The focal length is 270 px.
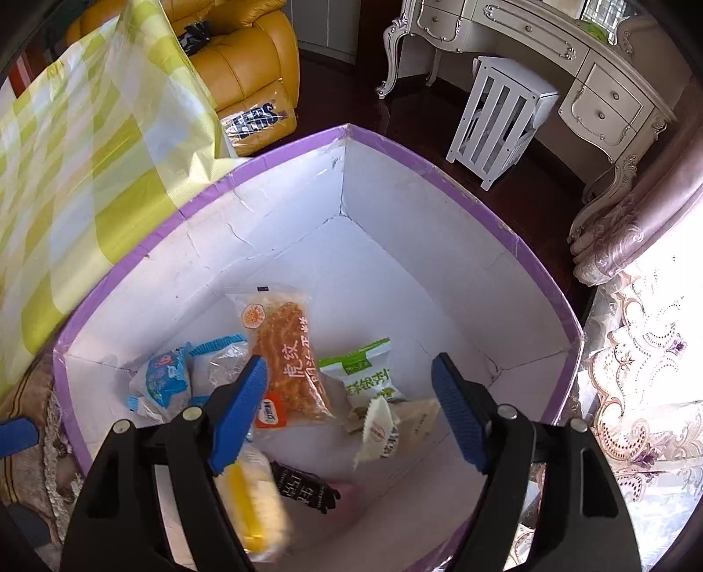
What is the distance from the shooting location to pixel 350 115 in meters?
1.09

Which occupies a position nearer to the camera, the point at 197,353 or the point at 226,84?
the point at 197,353

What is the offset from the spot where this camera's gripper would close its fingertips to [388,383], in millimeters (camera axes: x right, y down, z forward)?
(28, 34, 64)

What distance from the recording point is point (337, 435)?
0.662ft

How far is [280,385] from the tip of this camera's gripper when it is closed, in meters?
0.07

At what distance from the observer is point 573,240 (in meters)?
0.83

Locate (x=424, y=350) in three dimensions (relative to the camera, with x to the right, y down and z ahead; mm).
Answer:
(67, 55, 236)

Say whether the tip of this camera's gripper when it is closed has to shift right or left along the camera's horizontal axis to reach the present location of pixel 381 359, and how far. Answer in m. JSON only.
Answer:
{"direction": "right", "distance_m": 0.022}

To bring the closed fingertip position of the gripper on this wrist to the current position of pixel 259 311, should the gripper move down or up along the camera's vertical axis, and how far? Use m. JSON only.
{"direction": "up", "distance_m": 0.021}

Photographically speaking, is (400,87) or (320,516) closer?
(320,516)

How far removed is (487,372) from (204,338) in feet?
0.89

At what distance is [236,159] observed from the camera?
151mm

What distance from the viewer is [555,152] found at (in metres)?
1.00

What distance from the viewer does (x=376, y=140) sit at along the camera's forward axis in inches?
7.16

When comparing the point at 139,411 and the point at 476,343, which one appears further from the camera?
the point at 476,343

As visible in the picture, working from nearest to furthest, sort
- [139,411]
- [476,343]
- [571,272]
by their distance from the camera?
1. [139,411]
2. [476,343]
3. [571,272]

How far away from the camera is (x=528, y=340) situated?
0.18 m

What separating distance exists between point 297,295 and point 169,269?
4.15 inches

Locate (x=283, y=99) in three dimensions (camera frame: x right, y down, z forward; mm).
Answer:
(-237, -676, 770)

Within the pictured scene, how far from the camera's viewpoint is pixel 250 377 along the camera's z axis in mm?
94

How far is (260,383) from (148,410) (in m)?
0.14

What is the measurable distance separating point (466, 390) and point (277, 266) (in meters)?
0.21

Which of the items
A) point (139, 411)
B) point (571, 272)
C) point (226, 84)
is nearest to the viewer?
point (139, 411)

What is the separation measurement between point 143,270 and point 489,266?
0.25 m

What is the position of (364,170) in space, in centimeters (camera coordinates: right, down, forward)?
(1.2, -10.1, 21.4)

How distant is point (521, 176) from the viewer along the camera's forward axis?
1014 millimetres

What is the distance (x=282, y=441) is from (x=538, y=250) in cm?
106.8
